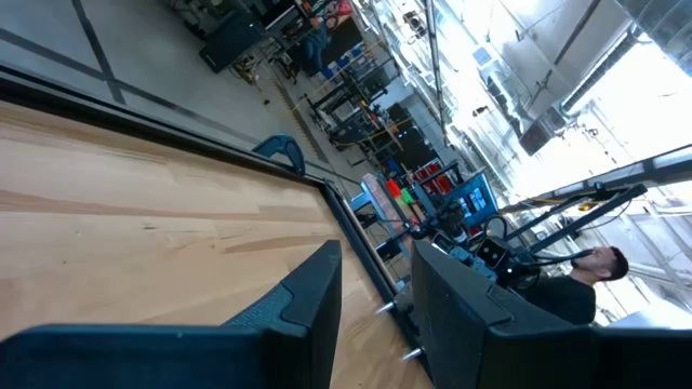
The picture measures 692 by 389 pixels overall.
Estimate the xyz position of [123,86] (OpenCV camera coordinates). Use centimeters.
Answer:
(-124.5, -61.3, 192.4)

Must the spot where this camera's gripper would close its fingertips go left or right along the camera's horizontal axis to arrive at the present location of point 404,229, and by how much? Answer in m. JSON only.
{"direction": "right", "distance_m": 0.289}

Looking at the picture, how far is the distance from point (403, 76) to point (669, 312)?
414.5cm

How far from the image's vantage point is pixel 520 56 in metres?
4.219

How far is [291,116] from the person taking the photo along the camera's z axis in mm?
4793

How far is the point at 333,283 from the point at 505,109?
5087 mm

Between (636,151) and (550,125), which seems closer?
(636,151)

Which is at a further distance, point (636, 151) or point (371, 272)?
point (636, 151)

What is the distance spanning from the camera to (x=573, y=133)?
12.659 feet

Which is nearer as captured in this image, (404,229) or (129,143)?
(129,143)

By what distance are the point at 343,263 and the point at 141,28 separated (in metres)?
2.723

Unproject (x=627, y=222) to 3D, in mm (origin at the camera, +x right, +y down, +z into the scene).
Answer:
(3227, 285, 3998)

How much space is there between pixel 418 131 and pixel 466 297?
5021mm

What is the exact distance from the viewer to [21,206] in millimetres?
218

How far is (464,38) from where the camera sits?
4607mm

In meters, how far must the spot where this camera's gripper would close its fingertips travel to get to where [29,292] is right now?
0.211

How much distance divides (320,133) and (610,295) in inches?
167.64

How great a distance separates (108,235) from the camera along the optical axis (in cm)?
26.1

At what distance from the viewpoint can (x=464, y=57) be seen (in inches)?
183.44

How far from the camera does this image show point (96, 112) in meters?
0.313

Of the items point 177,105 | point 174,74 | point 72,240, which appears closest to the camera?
point 72,240

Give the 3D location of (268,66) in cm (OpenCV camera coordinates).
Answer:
(-113.8, -187.6, 500.0)

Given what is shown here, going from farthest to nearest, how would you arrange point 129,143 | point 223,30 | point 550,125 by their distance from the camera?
1. point 550,125
2. point 223,30
3. point 129,143

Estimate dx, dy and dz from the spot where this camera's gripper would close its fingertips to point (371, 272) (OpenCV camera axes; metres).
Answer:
(0.042, 0.150, 0.674)

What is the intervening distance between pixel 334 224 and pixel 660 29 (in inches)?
97.30

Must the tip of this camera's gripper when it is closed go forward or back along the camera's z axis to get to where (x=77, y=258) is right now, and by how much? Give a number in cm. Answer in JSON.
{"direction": "forward", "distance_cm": 12.1}

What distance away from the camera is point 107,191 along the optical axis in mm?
284
